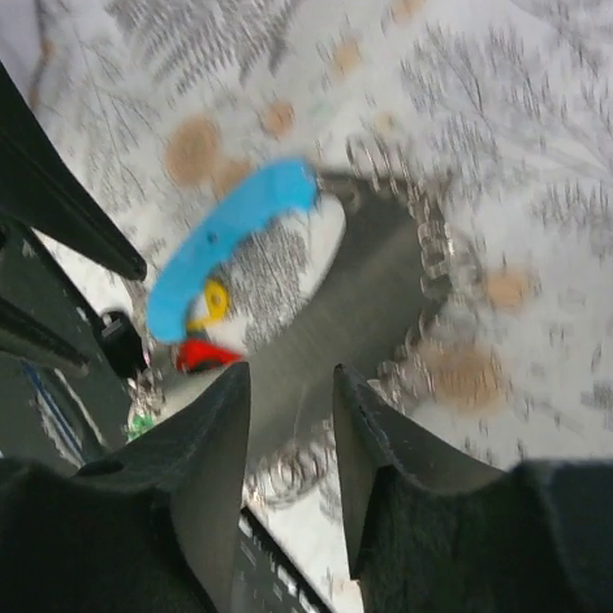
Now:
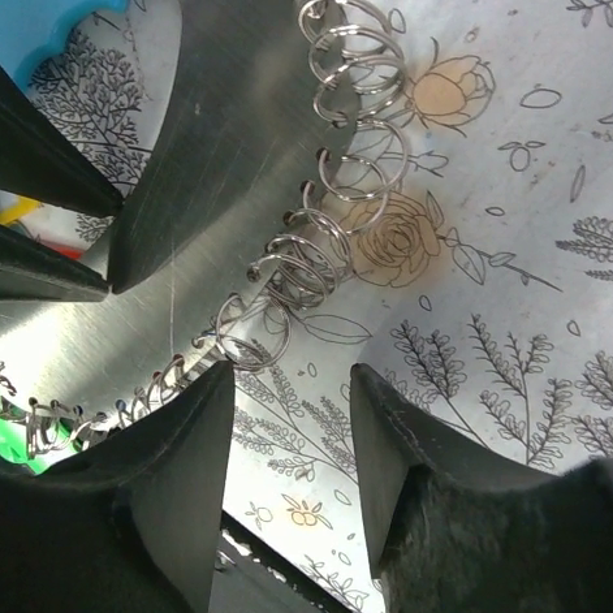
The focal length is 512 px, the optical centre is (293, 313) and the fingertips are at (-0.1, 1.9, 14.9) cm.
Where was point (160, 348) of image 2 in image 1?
[287, 430]
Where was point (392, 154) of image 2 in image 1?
[468, 321]
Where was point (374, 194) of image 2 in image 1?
[454, 346]
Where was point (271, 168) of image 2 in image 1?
[386, 319]
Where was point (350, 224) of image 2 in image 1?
[436, 364]
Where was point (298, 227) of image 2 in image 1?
[400, 360]
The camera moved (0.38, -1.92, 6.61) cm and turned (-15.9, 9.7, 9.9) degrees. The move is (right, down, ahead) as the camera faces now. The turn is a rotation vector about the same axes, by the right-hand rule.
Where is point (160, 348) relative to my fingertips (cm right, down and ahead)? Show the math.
Same point in image 1: (287, 430)
Lens distortion: small
Corrected for the turn = (287, 430) rotated by (15.9, -9.7, -9.9) degrees = (208, 294)
Disparity in y = 294 - 348 = -54 px
Pixels from centre = 294 - 313 = -19 px
Depth = (focal length · move down - pixels from centre · move ahead) / disparity = (512 · (-1.92) - (-19) · 6.61) / (-54) = (-983.04 - (-125.59)) / (-54) = -857.45 / (-54) = 15.9 cm
Right of the camera = (x - centre x) · depth / focal length = (160 - 293) · 15.9 / 512 = -4.1 cm
Down from the camera = (y - centre y) · depth / focal length = (348 - 313) · 15.9 / 512 = 1.1 cm
Offset = (right, down, depth) - fingertips = (-4.1, 1.1, 15.9) - (-0.1, 1.9, 14.9) = (-4.0, -0.8, 1.0) cm
Between the fingers? maybe
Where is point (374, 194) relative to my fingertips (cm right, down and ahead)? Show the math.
Same point in image 1: (454, 346)
Lens distortion: small
Corrected for the turn = (454, 346) rotated by (15.9, -9.7, -9.9) degrees = (357, 183)
Disparity in x = 357 - 374 = -17 px
Pixels from centre = 357 - 293 = 64 px
Depth = (focal length · move right - pixels from centre · move ahead) / disparity = (512 · 0.38 - 64 · 6.61) / (-17) = (194.56 - 423.04) / (-17) = -228.48 / (-17) = 13.4 cm
Right of the camera = (x - centre x) · depth / focal length = (374 - 293) · 13.4 / 512 = 2.1 cm
Down from the camera = (y - centre y) · depth / focal length = (194 - 313) · 13.4 / 512 = -3.1 cm
Offset = (right, down, depth) - fingertips = (2.1, -3.1, 13.4) - (-0.1, 1.9, 14.9) = (2.2, -5.0, -1.5) cm
Between the fingers? no
